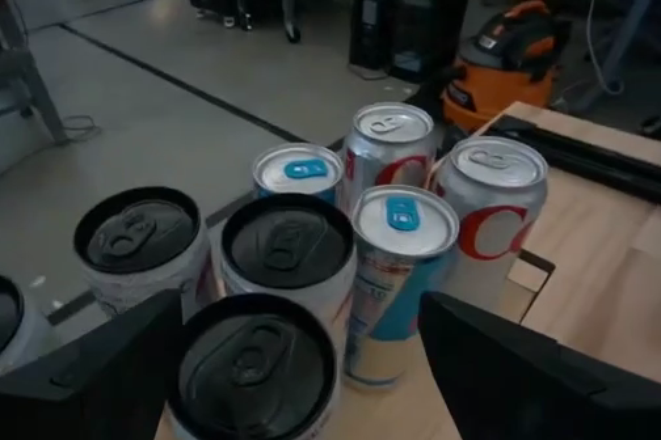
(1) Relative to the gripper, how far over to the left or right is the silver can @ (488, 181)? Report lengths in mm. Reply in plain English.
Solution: The lateral shift required before the jaws line up with the silver can @ (488, 181) is 114 millimeters to the right.
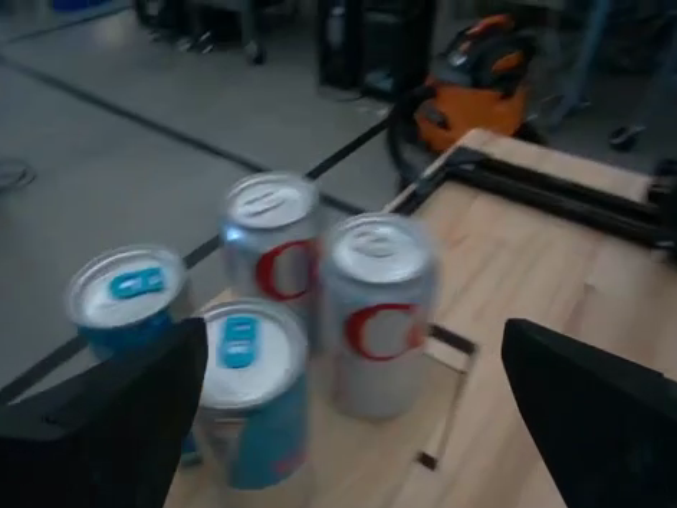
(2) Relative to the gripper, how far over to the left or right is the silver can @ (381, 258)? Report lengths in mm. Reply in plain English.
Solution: The lateral shift required before the jaws line up with the silver can @ (381, 258) is 19 millimeters to the right.
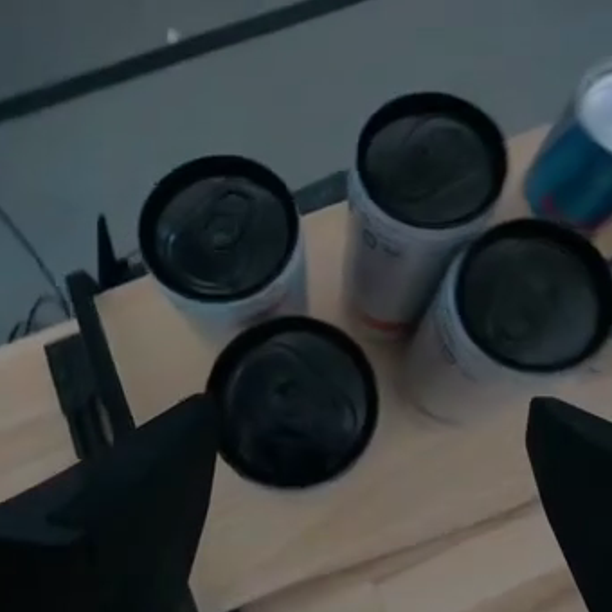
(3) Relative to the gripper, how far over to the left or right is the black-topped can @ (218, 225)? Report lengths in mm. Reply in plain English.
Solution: The lateral shift required before the jaws line up with the black-topped can @ (218, 225) is 49 millimeters to the left.
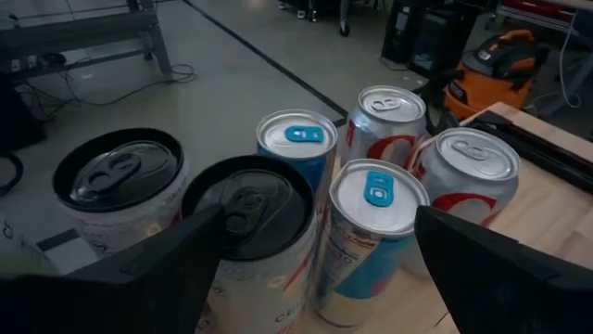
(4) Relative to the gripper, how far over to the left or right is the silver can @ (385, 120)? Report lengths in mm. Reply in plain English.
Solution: The lateral shift required before the jaws line up with the silver can @ (385, 120) is 56 millimeters to the right.
